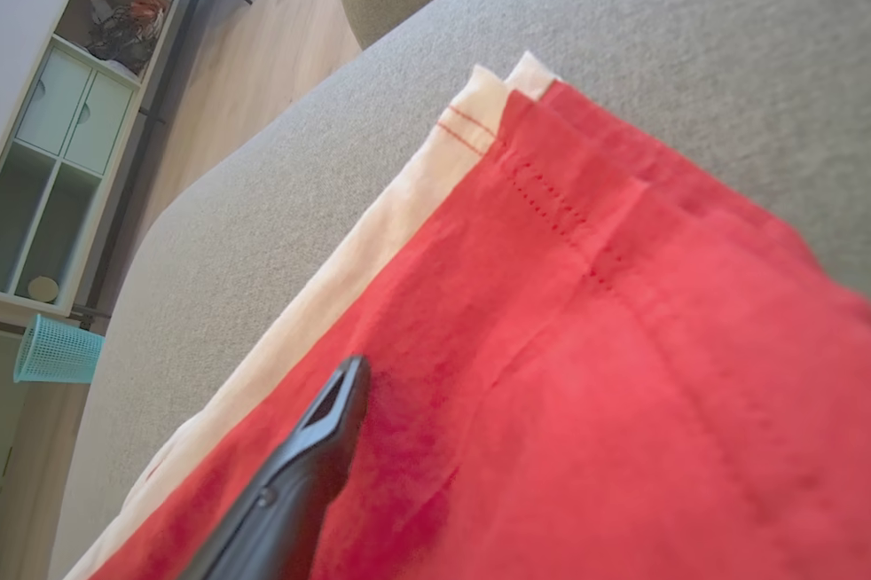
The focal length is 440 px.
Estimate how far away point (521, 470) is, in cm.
8.2
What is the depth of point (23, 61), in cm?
177.9
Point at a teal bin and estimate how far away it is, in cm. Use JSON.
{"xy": [59, 349], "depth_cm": 154.8}
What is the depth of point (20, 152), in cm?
166.4
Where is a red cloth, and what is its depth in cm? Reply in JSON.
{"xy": [674, 396], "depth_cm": 7.1}
